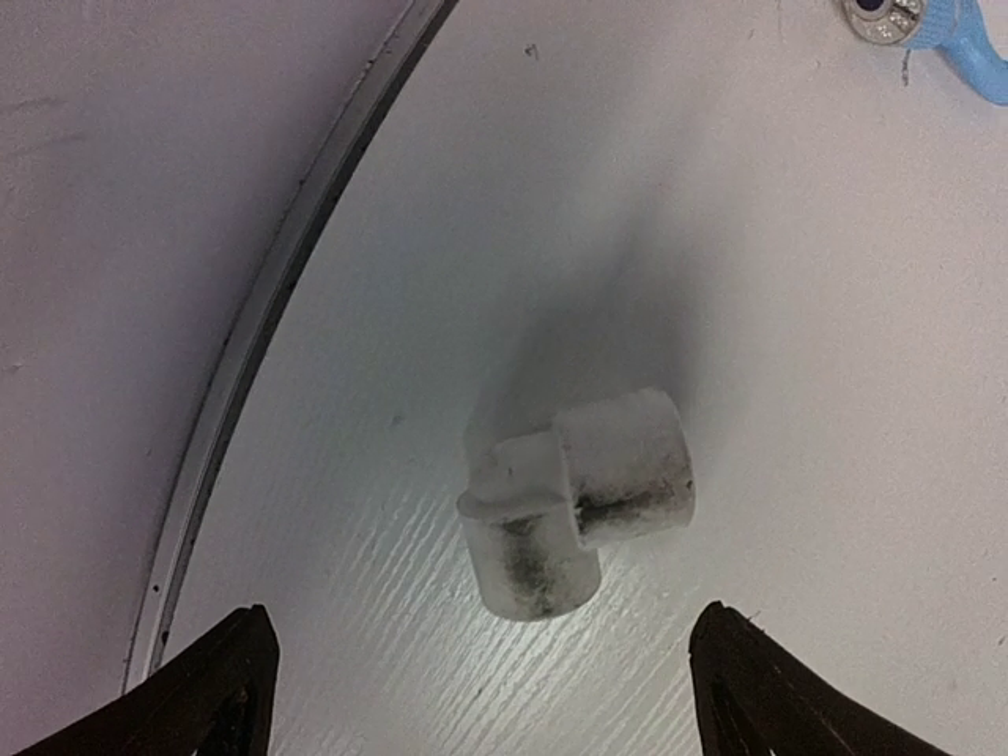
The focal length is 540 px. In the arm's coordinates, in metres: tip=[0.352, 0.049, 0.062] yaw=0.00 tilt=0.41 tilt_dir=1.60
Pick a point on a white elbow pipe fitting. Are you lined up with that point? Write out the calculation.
White elbow pipe fitting: at (575, 500)
Where the gripper would land: (494, 576)
Error right in the image ≈ 0.018 m
Error up in the image ≈ 0.021 m
Image right, in the arm's axes = (cos(yaw), sin(yaw)) = (cos(0.00), sin(0.00)) = (1.000, 0.000)
Image up, in the arm's axes = (-sin(yaw), cos(yaw)) = (0.000, 1.000)
Move = error right · image right + error up · image up = 0.018 · (1.000, 0.000) + 0.021 · (0.000, 1.000) = (0.018, 0.021) m
Target = tip + move = (0.352, 0.049) + (0.018, 0.021) = (0.370, 0.070) m
Distance to move = √(0.018² + 0.021²) = 0.028 m
Lined up (within 0.02 m)? 0.028 ≥ 0.02, so no
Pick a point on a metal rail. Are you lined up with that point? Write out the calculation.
Metal rail: at (268, 300)
Where the gripper would land: (494, 576)
Error right in the image ≈ -0.072 m
Error up in the image ≈ 0.071 m
Image right, in the arm's axes = (cos(yaw), sin(yaw)) = (cos(0.00), sin(0.00)) = (1.000, 0.000)
Image up, in the arm's axes = (-sin(yaw), cos(yaw)) = (0.000, 1.000)
Move = error right · image right + error up · image up = -0.072 · (1.000, 0.000) + 0.071 · (0.000, 1.000) = (-0.072, 0.071) m
Target = tip + move = (0.352, 0.049) + (-0.072, 0.071) = (0.280, 0.120) m
Distance to move = √((-0.072)² + 0.071²) = 0.101 m
Lined up (within 0.02 m)? 0.101 ≥ 0.02, so no
